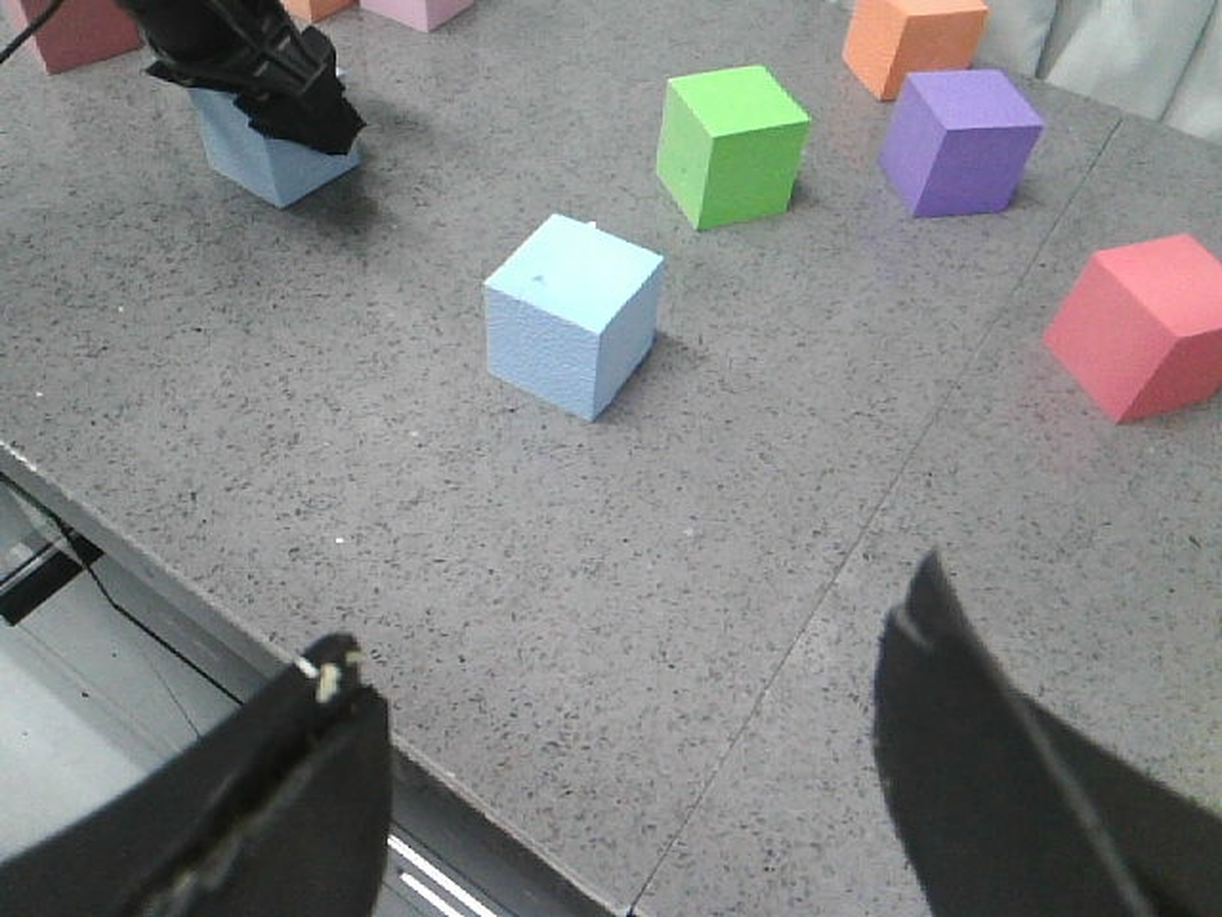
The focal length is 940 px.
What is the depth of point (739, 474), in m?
0.43
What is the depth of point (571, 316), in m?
0.40
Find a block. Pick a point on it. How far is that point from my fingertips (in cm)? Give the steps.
Where the fingertips would meet: at (629, 694), depth ≈ 11.7 cm
Block: at (569, 300), depth ≈ 40.9 cm
Ahead = object depth - fingertip depth = 40.9 - 11.7 = 29.2 cm
Right of the fingertips ≈ -1.8 cm
Down from the fingertips ≈ -9.1 cm
Distance = √(ahead² + right² + down²) = √(29.2² + (-1.8)² + (-9.1)²) = 30.6 cm
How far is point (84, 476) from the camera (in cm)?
40.5
